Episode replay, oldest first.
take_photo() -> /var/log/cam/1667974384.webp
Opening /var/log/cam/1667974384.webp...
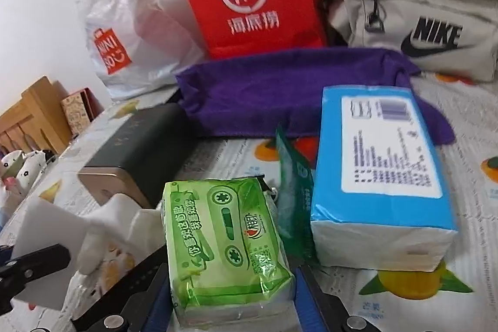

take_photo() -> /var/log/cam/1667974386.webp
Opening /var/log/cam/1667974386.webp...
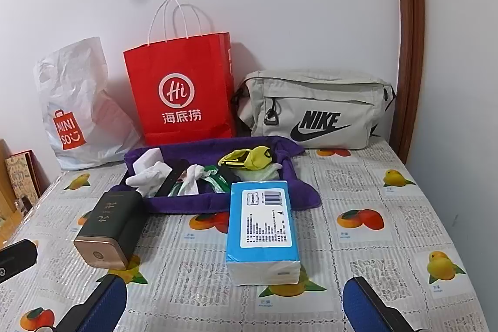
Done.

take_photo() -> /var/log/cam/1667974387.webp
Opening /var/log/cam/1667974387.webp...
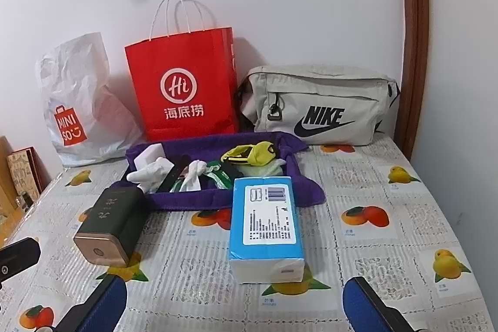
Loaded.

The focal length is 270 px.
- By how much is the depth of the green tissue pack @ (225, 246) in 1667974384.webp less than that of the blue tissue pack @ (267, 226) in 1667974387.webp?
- 22.0 cm
